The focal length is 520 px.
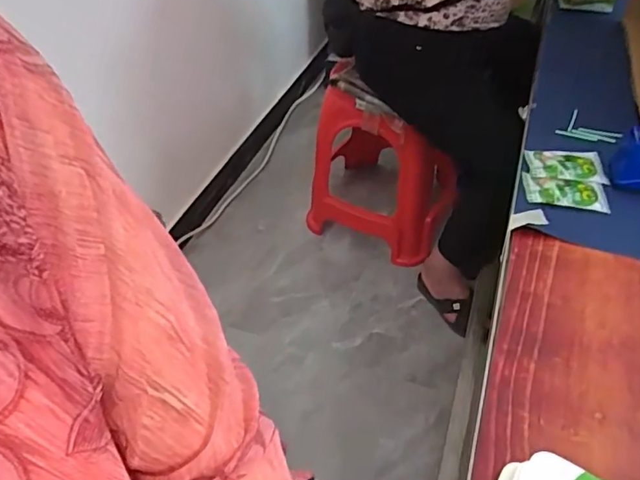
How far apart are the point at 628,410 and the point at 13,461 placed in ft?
1.556

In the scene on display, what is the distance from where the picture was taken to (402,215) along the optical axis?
129.5 centimetres

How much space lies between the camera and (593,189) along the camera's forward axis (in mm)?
640

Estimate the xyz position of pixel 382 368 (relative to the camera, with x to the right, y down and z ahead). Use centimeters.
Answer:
(14.2, 28.7, 115.1)

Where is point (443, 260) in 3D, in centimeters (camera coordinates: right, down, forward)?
(28.3, 4.7, 117.3)

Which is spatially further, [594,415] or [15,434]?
[594,415]

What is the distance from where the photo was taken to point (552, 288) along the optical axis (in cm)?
54.7

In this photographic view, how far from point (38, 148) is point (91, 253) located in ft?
0.129

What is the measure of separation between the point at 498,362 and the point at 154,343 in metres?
0.356

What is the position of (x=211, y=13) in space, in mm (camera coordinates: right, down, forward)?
(-253, -533, 1252)

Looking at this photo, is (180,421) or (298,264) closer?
(180,421)

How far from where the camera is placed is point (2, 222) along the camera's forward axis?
15.8cm

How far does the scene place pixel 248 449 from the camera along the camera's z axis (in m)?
0.293

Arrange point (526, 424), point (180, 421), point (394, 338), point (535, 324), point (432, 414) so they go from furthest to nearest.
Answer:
point (394, 338), point (432, 414), point (535, 324), point (526, 424), point (180, 421)

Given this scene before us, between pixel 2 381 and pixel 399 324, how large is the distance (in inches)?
43.89

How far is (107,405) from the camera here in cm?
21.1

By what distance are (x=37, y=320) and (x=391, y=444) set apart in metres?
0.969

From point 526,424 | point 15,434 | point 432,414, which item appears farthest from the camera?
point 432,414

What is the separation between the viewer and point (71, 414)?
0.638 ft

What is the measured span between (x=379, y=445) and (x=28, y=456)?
0.941m

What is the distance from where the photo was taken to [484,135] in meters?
1.122

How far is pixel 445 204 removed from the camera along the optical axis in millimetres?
1264

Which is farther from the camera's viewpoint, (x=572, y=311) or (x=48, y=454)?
(x=572, y=311)
